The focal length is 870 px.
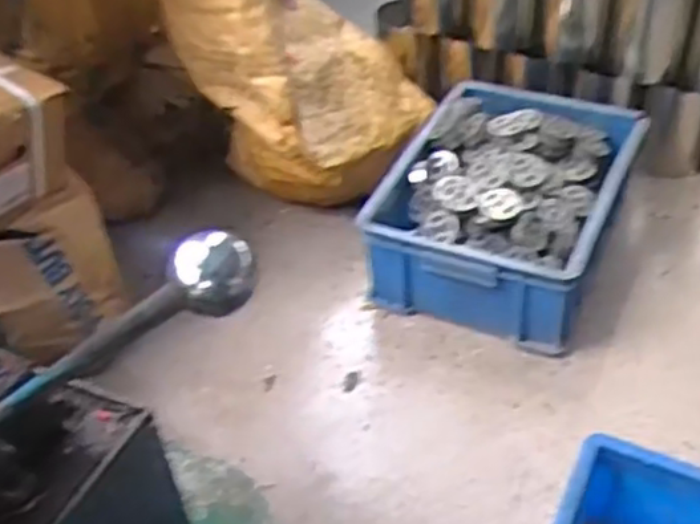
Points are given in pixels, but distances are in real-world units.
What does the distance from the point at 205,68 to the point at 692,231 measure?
2.599 feet

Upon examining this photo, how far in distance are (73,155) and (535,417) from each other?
762 mm

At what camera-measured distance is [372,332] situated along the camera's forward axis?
1225mm

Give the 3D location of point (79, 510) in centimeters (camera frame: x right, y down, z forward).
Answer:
(-22.5, 20.7, 73.1)

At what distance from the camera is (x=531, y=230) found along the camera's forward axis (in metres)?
1.17

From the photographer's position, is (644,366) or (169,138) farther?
(169,138)

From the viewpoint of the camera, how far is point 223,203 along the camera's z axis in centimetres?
142.5

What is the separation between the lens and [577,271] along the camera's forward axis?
1.07 meters

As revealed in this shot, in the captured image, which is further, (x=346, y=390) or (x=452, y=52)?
(x=452, y=52)

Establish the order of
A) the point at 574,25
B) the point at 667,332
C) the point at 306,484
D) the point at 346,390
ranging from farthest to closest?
the point at 574,25, the point at 667,332, the point at 346,390, the point at 306,484

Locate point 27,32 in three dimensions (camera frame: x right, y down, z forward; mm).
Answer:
(-427, -304, 1204)

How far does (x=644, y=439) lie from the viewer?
103.8cm

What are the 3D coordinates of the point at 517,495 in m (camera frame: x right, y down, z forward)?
(0.195, 0.273, 0.997)

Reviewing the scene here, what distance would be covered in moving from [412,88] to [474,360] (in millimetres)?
526

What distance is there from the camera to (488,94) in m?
1.37

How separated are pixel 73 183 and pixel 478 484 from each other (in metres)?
0.67

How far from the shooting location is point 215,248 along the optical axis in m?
0.29

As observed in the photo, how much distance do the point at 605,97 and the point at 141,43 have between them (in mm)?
749

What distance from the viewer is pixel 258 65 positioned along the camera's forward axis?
1213 mm

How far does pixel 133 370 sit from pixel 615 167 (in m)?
0.74

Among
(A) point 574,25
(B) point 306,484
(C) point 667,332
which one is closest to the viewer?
(B) point 306,484

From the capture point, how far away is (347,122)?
1.35 m

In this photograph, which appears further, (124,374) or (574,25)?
(574,25)
